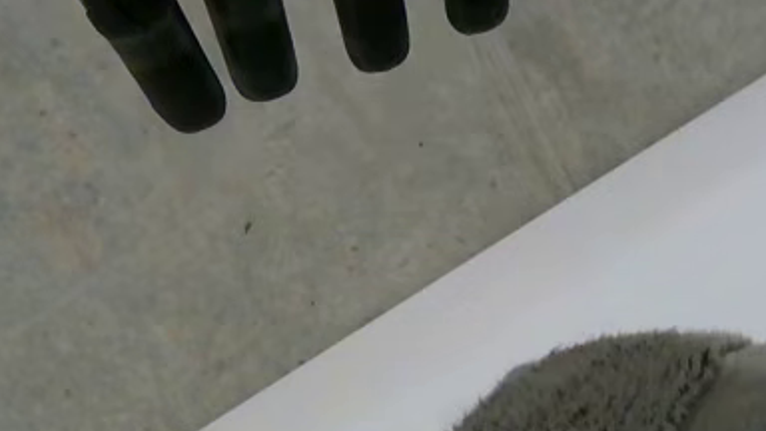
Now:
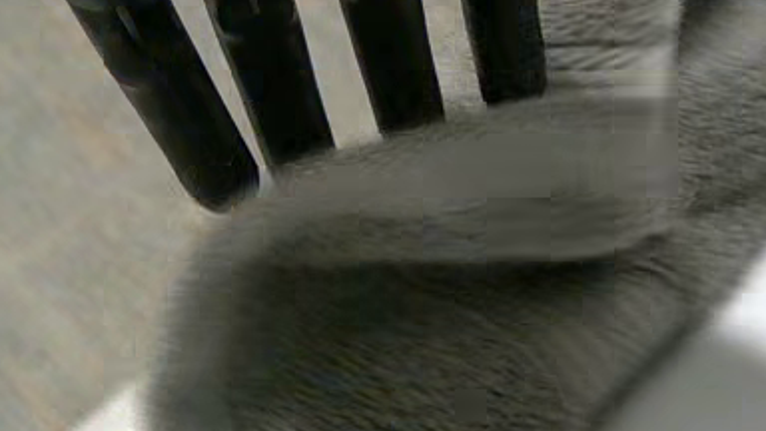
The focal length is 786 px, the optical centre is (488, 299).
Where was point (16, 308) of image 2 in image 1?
out of view
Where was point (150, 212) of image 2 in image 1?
[112, 327]
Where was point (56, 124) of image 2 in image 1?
[18, 219]
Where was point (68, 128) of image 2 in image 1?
[32, 224]
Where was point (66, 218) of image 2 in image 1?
[13, 324]
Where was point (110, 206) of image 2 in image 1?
[67, 316]
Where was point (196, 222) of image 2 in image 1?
[164, 343]
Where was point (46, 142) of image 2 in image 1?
[4, 238]
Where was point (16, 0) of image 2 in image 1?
out of view
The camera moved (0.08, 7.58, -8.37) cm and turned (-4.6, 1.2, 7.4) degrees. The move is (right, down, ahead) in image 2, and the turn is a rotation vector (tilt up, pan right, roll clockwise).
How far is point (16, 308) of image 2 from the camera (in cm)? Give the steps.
Same point in image 1: out of view, so can't triangulate
Depth ≈ 57.5 cm
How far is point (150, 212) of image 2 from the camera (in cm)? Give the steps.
Same point in image 1: (112, 327)
Lens distortion: small
Corrected for the turn = (112, 327) rotated by (4.6, -1.2, -7.4) degrees = (95, 314)
Parallax in y = 314 - 212 = 102 px
Pixels from centre = 314 - 299 = 15 px
Depth = (focal length · move down - pixels from centre · move ahead) / parallax = (786 · 7.58 - 15 · (-8.37)) / 102 = (5957.88 - (-125.55)) / 102 = 6083.43 / 102 = 59.6 cm
